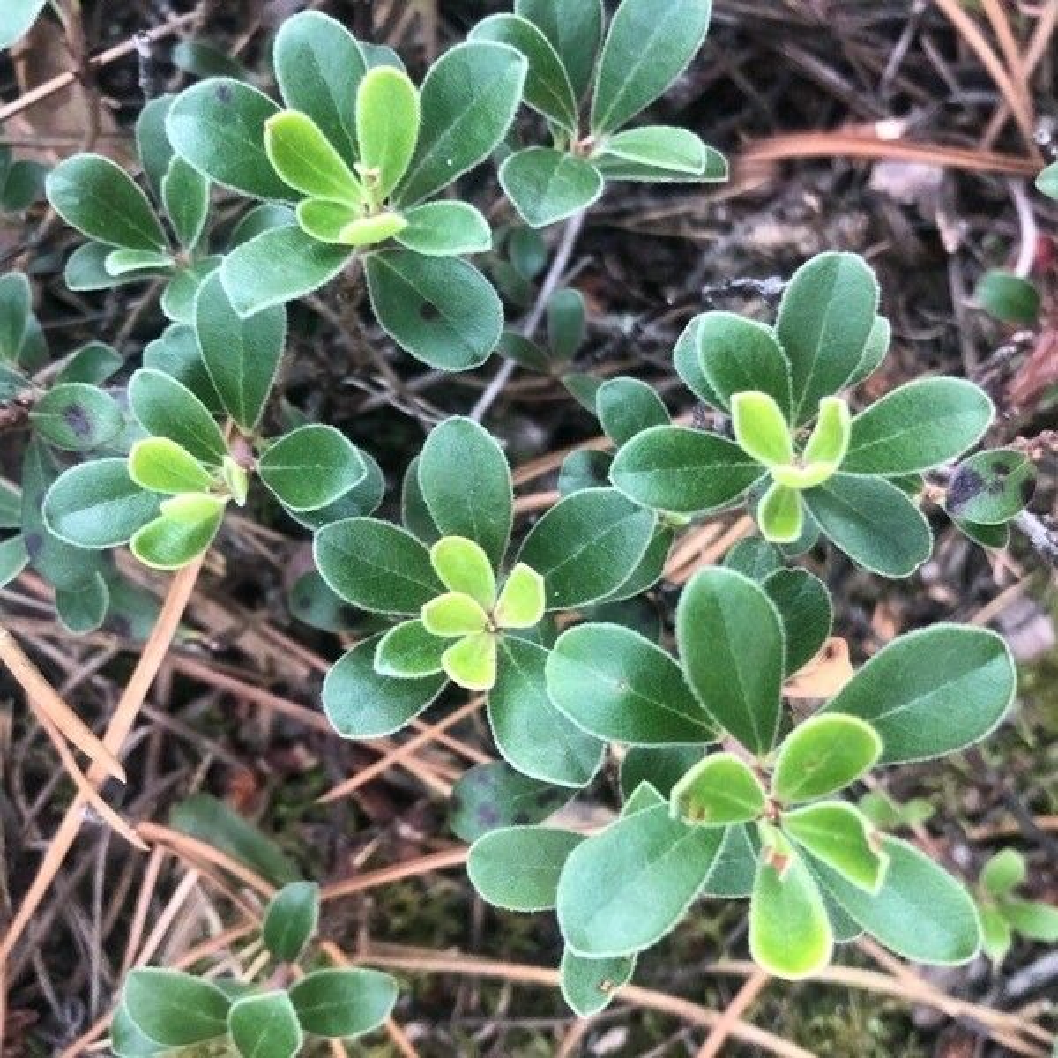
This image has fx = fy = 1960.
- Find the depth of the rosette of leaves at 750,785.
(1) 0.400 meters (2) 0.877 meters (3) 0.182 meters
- 3
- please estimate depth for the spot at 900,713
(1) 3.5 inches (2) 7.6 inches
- 2
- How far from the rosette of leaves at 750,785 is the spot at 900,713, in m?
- 0.019 meters
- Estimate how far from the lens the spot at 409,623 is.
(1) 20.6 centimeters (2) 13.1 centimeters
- 1
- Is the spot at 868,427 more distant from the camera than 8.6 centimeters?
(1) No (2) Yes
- 2
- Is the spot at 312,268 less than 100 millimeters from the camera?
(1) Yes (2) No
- 2
